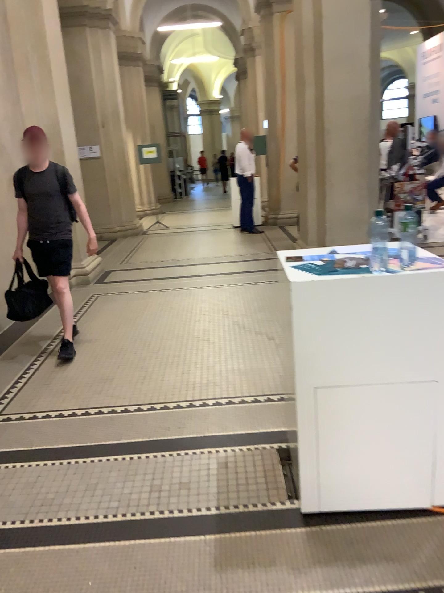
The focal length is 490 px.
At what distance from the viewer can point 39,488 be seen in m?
2.32

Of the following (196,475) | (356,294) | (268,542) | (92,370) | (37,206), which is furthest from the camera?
(37,206)

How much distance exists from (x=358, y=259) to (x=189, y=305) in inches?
122

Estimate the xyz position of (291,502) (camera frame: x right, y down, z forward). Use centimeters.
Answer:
(30, 90, 209)

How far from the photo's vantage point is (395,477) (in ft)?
6.27

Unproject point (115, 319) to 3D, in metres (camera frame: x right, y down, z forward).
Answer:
(-0.99, 0.28, 4.63)

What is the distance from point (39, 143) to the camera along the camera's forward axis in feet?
12.4

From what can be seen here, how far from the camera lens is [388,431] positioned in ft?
6.09

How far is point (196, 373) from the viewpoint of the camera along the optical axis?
11.2 ft

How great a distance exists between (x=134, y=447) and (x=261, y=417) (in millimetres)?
719

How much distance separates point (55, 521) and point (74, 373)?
1569mm

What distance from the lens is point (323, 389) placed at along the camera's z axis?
183 centimetres

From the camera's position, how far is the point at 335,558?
1792 mm

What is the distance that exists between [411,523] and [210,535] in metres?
0.79

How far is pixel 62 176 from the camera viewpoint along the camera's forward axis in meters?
3.83

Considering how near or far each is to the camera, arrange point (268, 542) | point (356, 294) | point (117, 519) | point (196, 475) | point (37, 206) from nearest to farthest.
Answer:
point (356, 294), point (268, 542), point (117, 519), point (196, 475), point (37, 206)

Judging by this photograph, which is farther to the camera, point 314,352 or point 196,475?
point 196,475

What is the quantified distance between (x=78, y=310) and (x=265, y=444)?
299 cm

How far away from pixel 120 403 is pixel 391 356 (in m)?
1.85

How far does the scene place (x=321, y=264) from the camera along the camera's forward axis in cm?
193

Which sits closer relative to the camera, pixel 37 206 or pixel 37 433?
pixel 37 433

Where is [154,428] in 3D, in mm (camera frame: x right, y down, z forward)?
(-370, 775, 2754)

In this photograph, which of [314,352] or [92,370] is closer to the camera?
[314,352]
